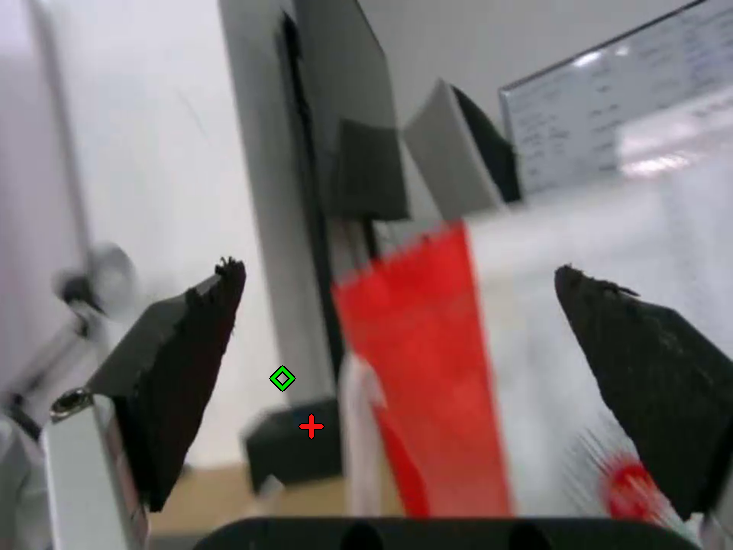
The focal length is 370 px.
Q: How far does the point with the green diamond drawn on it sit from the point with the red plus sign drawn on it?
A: That's roughly 9.1 inches.
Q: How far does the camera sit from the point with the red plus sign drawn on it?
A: 27.3 inches from the camera.
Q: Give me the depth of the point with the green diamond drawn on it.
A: Depth: 35.5 inches.
